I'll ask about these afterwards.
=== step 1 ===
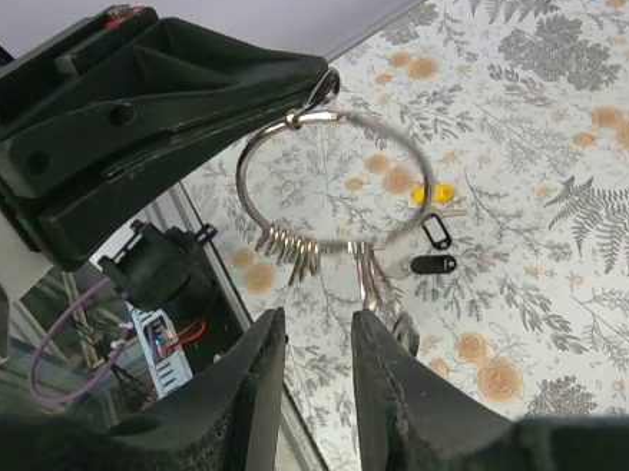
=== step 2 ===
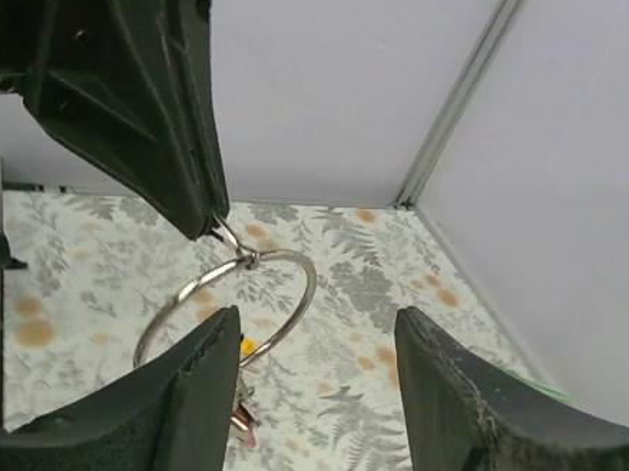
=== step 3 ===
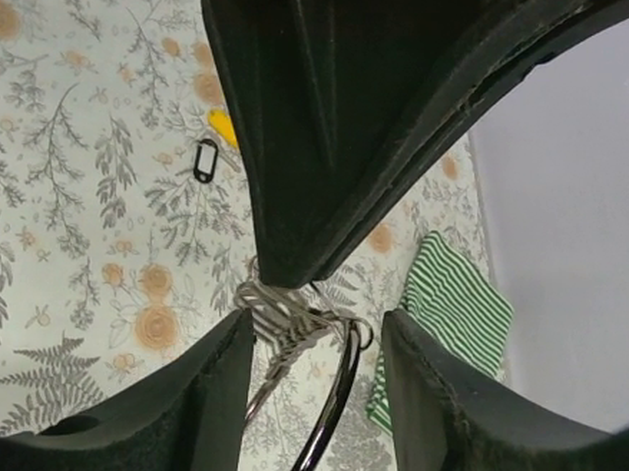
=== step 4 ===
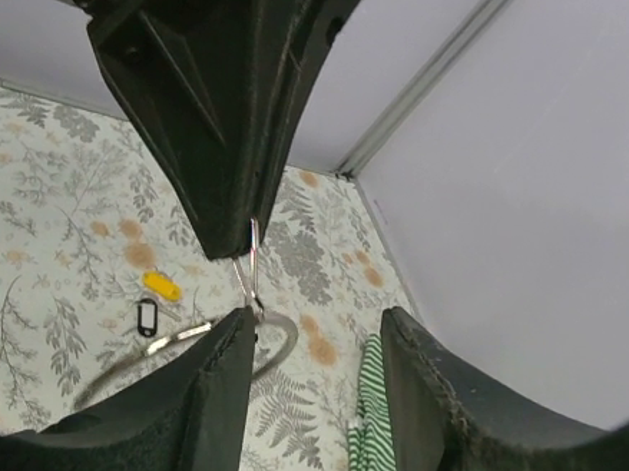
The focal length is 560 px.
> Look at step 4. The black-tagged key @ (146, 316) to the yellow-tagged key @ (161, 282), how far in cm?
5 cm
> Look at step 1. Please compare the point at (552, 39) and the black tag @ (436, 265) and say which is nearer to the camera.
the black tag @ (436, 265)
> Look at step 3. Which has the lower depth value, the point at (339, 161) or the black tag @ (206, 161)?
the point at (339, 161)
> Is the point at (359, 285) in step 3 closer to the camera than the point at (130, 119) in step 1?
no
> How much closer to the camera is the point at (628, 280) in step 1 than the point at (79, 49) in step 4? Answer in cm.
26 cm
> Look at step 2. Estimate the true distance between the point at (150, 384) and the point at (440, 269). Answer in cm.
91 cm
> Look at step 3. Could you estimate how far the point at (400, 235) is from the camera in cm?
72 cm
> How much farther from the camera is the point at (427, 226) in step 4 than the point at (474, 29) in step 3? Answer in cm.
88 cm
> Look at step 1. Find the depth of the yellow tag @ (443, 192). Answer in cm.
64 cm
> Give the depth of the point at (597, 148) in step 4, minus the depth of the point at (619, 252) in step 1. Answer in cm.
22 cm
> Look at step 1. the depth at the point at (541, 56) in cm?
70 cm
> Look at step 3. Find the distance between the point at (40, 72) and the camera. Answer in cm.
48 cm
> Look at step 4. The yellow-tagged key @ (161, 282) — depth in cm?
65 cm
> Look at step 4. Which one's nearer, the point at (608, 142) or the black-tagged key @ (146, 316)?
the black-tagged key @ (146, 316)
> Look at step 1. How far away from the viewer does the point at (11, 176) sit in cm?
19 cm
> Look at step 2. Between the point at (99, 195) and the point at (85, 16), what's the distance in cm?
66 cm
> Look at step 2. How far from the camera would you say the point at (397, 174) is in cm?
111 cm
